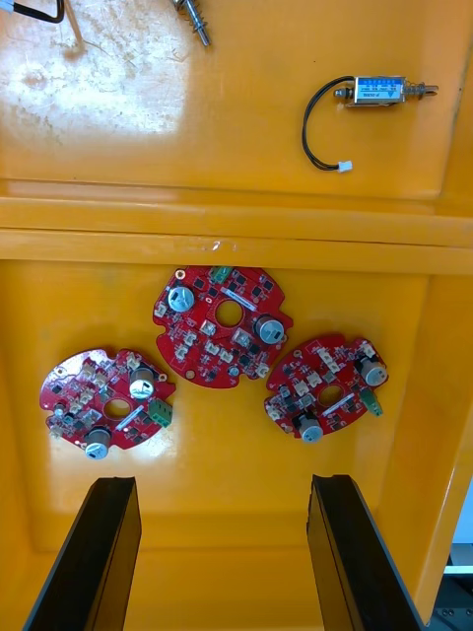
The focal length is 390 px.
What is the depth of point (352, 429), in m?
0.311
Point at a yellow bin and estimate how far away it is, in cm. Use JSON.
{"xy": [112, 154], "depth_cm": 23.5}
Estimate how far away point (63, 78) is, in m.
0.221
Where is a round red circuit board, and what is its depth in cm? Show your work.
Location: (194, 342)
Endpoints: (166, 327), (289, 327)
Size in pixels = 289 - 166 = 123 px
Real size ≈ 8.6 cm
Depth = focal length × real size / size in pixels = 390 × 8.6 / 123 = 27.3 cm
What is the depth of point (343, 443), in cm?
31.5
